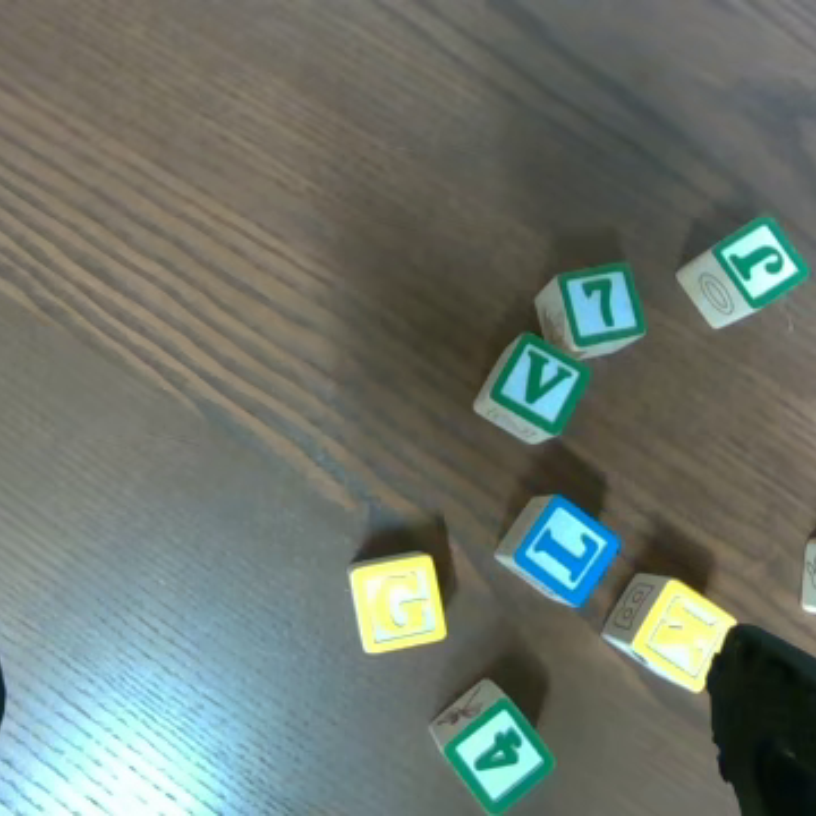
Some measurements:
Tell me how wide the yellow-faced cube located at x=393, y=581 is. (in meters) Approximately 0.031 m.
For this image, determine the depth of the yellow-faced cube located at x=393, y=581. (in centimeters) Its depth is about 26.3 cm.
